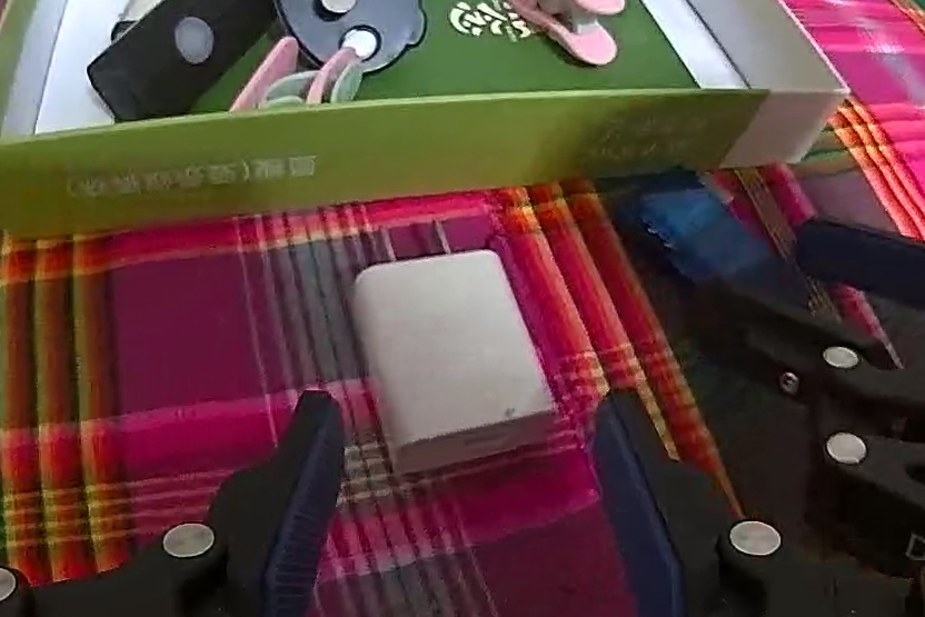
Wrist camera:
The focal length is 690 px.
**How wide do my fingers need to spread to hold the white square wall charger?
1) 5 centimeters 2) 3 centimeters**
2)

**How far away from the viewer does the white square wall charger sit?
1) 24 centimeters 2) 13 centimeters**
2)

